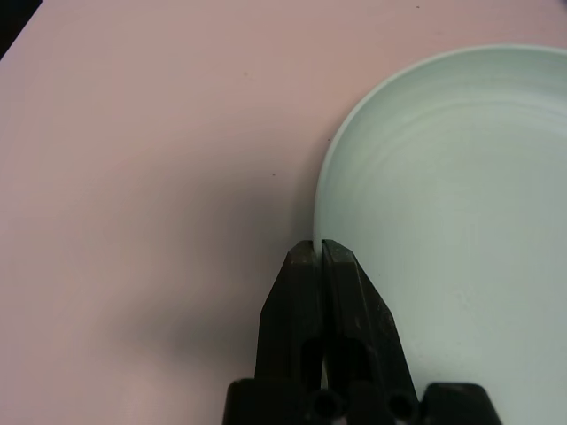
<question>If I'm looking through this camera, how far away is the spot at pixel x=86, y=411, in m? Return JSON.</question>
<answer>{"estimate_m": 0.12}</answer>
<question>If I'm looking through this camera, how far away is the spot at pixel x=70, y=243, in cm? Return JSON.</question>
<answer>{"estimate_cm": 14}</answer>
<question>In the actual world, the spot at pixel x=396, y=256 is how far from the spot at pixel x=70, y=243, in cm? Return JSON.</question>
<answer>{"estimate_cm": 14}</answer>
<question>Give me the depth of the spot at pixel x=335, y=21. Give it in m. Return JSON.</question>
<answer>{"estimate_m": 0.17}</answer>
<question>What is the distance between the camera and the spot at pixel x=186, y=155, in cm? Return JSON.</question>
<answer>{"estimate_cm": 15}</answer>
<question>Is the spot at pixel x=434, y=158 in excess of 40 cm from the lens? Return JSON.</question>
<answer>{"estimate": false}</answer>
